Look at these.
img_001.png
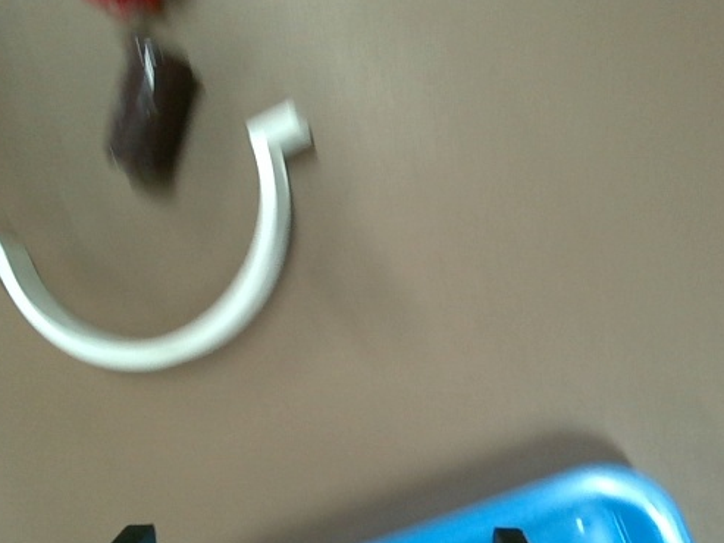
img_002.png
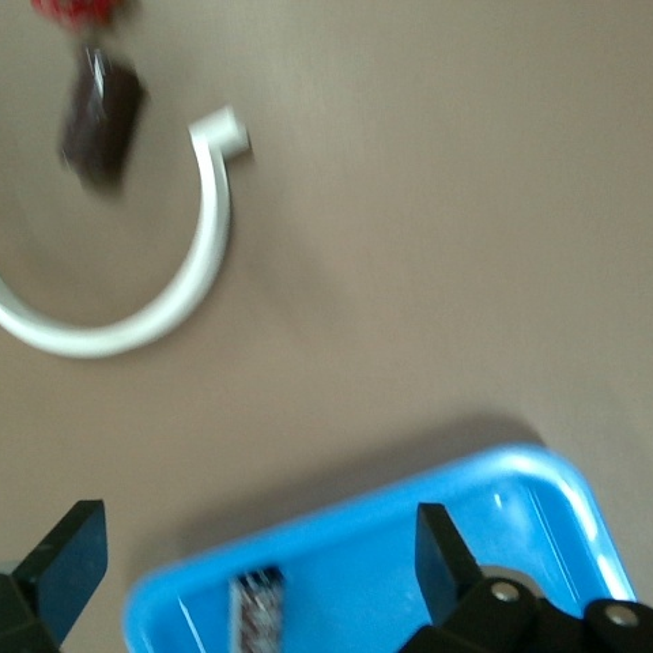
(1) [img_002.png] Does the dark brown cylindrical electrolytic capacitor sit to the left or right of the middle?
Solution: left
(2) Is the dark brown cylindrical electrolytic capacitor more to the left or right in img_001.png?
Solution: left
